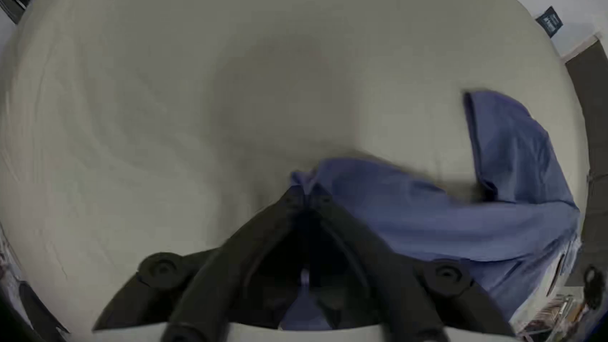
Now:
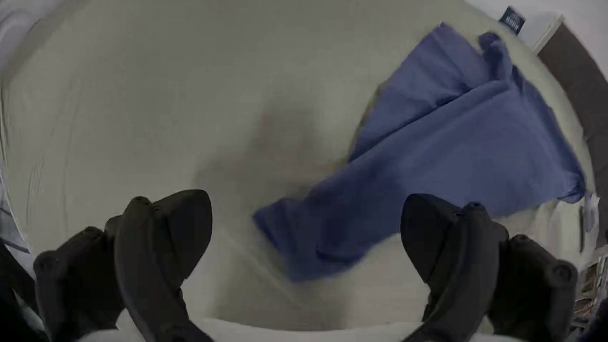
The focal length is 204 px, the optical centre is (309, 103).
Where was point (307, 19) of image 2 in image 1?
[306, 127]
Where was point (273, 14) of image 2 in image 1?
[244, 118]
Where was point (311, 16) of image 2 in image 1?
[313, 113]
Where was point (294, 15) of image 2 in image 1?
[281, 117]
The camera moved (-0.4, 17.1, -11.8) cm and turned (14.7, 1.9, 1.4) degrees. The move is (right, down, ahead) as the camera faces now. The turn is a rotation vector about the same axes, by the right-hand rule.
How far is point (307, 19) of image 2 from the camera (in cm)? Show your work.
Match in image 1: (306, 127)
Lens distortion: small
Without the rotation = (306, 127) rotated by (-14.7, -1.9, -1.4) degrees = (300, 183)
Shift in y = 183 - 19 = 164 px
Pixels from centre = 183 - 103 = 80 px
Depth = (focal length * move down - pixels from centre * move ahead) / shift = (204 * 17.1 - 80 * (-11.8)) / 164 = (3488.4 - (-944)) / 164 = 4432.4 / 164 = 27.0 cm
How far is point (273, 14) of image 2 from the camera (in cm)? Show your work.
Match in image 1: (244, 118)
Lens distortion: too large to triangulate
Estimated depth ~ 25.7 cm
